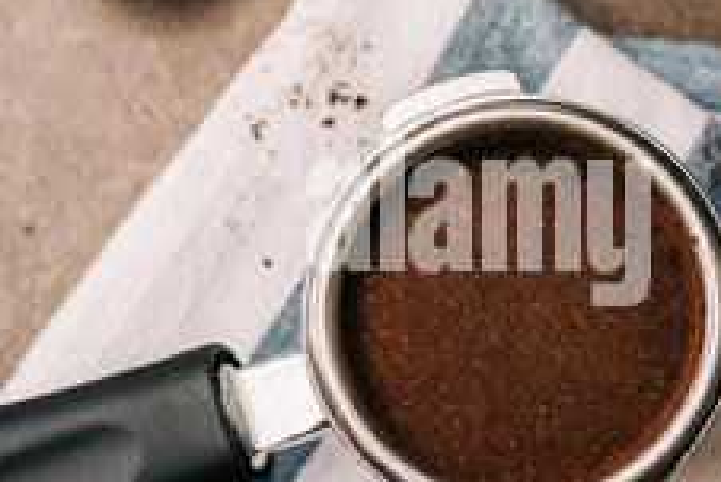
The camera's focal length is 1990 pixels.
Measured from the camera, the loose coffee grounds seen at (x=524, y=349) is 30.9 centimeters away.
